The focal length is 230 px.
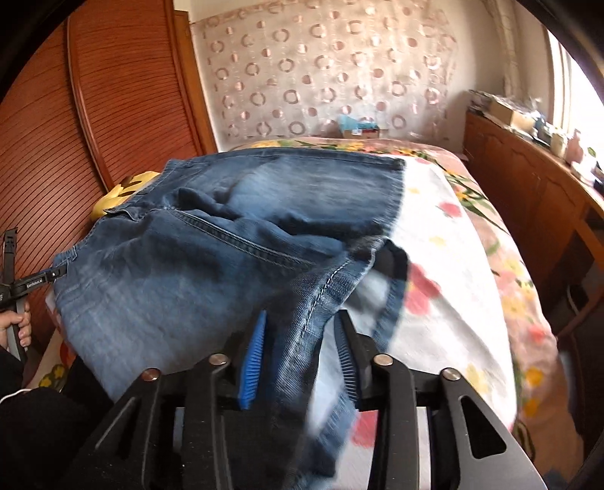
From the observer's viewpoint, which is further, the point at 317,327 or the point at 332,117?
the point at 332,117

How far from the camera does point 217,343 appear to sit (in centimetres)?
14.0

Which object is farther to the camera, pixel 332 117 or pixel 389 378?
pixel 332 117

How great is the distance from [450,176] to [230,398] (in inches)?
38.02

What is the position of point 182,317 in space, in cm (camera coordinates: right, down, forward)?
(-8.7, 4.3, 15.6)

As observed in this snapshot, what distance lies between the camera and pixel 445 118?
1441mm

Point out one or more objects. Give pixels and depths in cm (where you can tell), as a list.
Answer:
- pants (211,264): 17.8 cm
- floral bedspread (472,271)
- wooden cabinet (529,181)

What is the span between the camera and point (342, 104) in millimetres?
1694

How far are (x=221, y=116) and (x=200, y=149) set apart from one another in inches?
38.82

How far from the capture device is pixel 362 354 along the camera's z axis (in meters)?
0.080

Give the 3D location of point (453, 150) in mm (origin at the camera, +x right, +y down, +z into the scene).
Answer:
(1337, -949, 1585)

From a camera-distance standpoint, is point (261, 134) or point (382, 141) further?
point (261, 134)

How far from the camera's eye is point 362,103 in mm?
1641

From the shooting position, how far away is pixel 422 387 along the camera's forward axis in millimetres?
66

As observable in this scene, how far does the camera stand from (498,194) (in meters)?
1.125

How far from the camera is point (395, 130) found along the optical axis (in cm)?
167.3

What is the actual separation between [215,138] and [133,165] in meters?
1.555

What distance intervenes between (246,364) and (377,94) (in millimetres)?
2140
